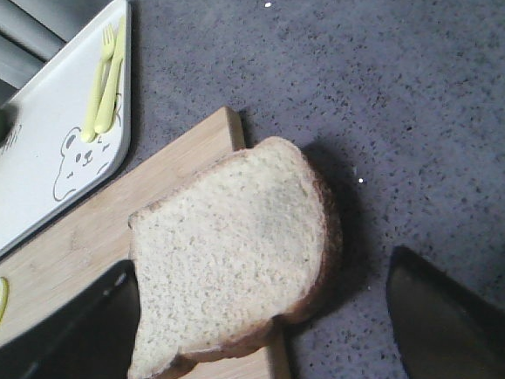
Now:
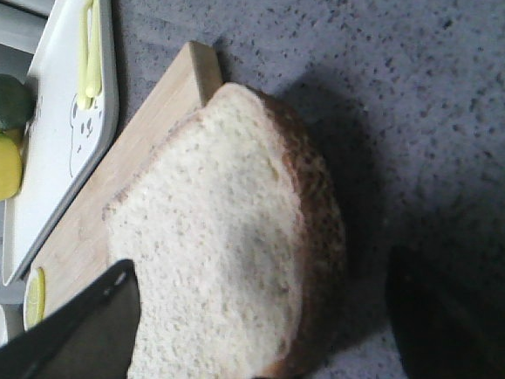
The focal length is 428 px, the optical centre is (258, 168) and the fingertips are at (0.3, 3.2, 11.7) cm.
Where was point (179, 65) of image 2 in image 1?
[213, 120]
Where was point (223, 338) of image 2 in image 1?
[253, 294]
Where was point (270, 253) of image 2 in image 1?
[298, 238]
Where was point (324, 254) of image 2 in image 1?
[333, 240]
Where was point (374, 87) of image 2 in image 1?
[362, 156]
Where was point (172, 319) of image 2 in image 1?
[203, 288]
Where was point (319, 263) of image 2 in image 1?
[331, 244]
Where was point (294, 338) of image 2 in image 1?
[312, 285]
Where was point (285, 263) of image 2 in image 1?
[309, 243]
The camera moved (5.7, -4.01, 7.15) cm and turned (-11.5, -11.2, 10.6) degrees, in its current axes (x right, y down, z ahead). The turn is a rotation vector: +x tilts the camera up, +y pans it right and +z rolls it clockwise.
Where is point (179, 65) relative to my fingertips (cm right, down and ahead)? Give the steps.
In image 1: (213, 120)
Lens distortion: small
With the camera's turn undone = (213, 120) rotated by (11.5, 11.2, -10.6) degrees = (280, 32)
Parallax in x = 280 - 179 = 101 px
Pixels from centre = 280 - 258 = 22 px
Depth = (focal length * move right - pixels from centre * move ahead) / parallax = (428 * 5.7 - 22 * 7.15) / 101 = (2439.6 - 157.3) / 101 = 2282.3 / 101 = 22.6 cm
Right of the camera = (x - centre x) * depth / focal length = (179 - 258) * 22.6 / 428 = -4.2 cm
Down from the camera = (y - centre y) * depth / focal length = (65 - 168) * 22.6 / 428 = -5.4 cm
Offset = (right, down, depth) - fingertips = (-4.2, -5.4, 22.6) - (0.3, 3.2, 11.7) = (-4.5, -8.6, 10.9) cm
Between the fingers? no
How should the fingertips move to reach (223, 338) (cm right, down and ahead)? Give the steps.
In image 1: (253, 294)
Lens distortion: small
With the camera's turn undone = (253, 294) rotated by (11.5, 11.2, -10.6) degrees = (351, 198)
Parallax in y = 198 - 338 = -140 px
Pixels from centre = 198 - 168 = 30 px
Depth = (focal length * move down - pixels from centre * move ahead) / parallax = (428 * (-4.01) - 30 * 7.15) / (-140) = (-1716.28 - 214.5) / (-140) = -1930.78 / (-140) = 13.8 cm
Right of the camera = (x - centre x) * depth / focal length = (223 - 258) * 13.8 / 428 = -1.1 cm
Down from the camera = (y - centre y) * depth / focal length = (338 - 168) * 13.8 / 428 = 5.5 cm
Offset = (right, down, depth) - fingertips = (-1.1, 5.5, 13.8) - (0.3, 3.2, 11.7) = (-1.4, 2.3, 2.1) cm
Between the fingers? no
